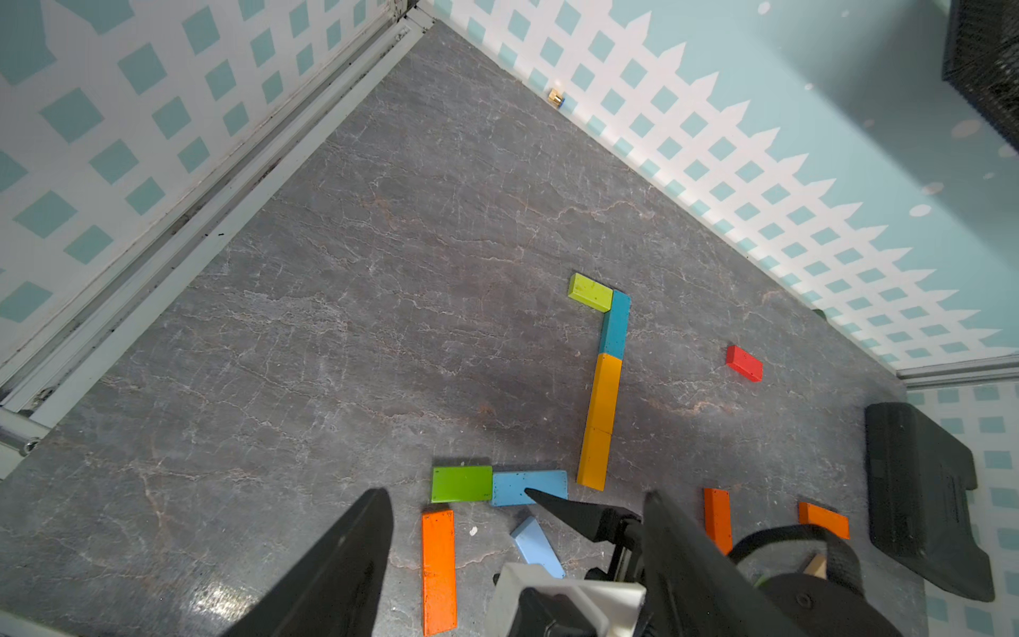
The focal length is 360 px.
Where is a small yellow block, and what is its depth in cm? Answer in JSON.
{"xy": [589, 290], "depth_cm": 47.8}
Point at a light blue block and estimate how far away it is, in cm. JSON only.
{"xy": [511, 483], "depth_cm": 37.1}
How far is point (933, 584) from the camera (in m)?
0.594
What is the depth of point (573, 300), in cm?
48.1
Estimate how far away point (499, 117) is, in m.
0.524
